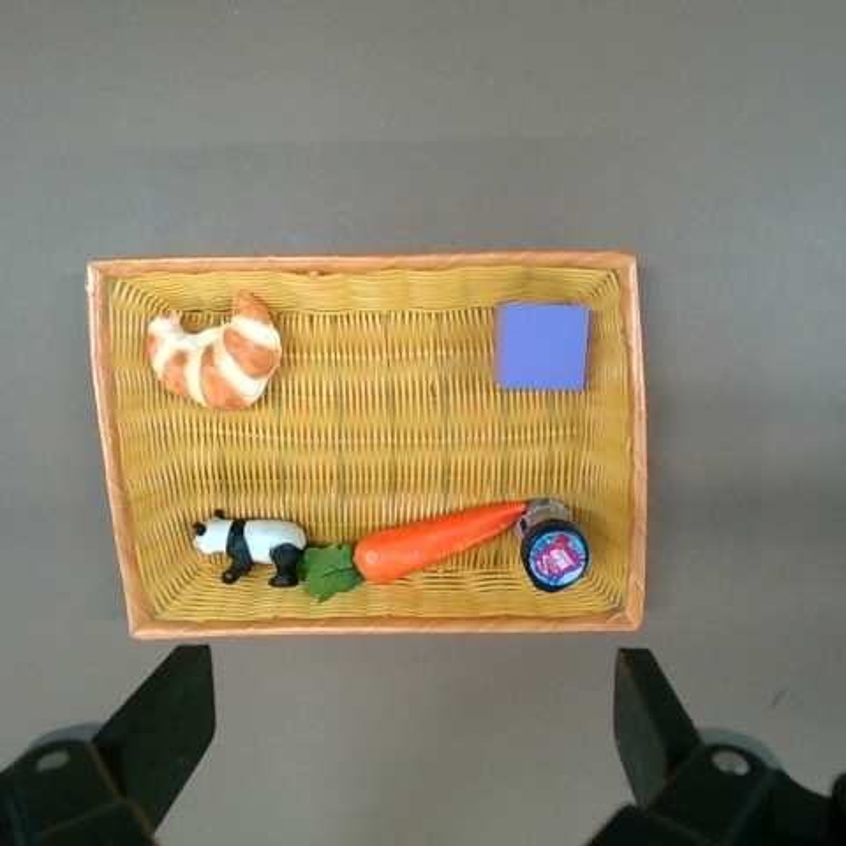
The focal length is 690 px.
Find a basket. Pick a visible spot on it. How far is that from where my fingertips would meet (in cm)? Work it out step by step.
Where the fingertips would meet: at (413, 688), depth ≈ 16.4 cm
Basket: at (383, 423), depth ≈ 55.8 cm
Ahead = object depth - fingertip depth = 55.8 - 16.4 = 39.4 cm
Right of the fingertips ≈ -5.0 cm
Down from the fingertips ≈ -6.8 cm
Distance = √(ahead² + right² + down²) = √(39.4² + (-5.0)² + (-6.8)²) = 40.3 cm
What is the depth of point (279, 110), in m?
0.53
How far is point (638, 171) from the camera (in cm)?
53.9
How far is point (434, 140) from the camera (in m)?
0.53
